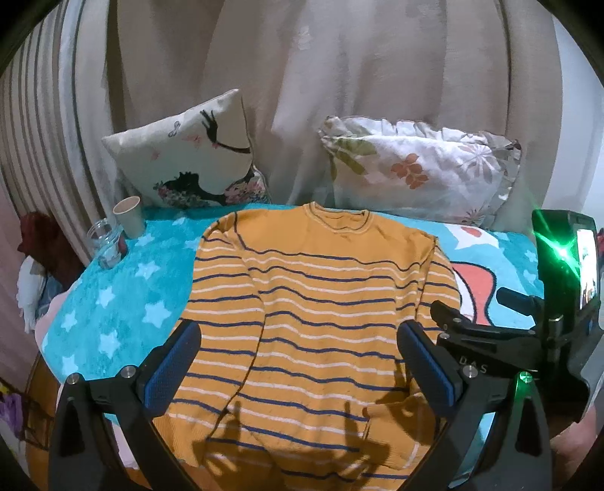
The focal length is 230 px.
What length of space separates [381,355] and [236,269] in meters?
0.243

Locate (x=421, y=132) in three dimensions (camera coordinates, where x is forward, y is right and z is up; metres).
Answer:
(0.381, 0.250, 0.245)

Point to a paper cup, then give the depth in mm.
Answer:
(129, 216), 417 mm

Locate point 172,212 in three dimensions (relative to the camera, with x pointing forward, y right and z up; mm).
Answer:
(521, -322, 103)

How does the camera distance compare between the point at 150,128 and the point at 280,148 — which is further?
the point at 280,148

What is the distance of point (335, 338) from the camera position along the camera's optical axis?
0.280 m

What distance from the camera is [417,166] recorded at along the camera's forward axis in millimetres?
394

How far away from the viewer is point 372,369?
239 mm

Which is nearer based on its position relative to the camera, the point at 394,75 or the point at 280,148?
the point at 394,75

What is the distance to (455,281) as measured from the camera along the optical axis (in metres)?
0.321

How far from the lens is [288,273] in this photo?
35.6 cm

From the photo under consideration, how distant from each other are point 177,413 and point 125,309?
0.224 m

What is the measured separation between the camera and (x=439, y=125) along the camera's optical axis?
37.7 cm

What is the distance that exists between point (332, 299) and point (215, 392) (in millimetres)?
203

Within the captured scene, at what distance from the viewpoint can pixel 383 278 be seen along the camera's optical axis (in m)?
0.334

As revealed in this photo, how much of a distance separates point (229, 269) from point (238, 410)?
211mm

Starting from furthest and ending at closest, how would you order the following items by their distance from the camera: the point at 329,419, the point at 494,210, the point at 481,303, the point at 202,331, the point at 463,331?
the point at 494,210, the point at 481,303, the point at 202,331, the point at 329,419, the point at 463,331

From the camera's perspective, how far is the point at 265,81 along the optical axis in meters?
0.367
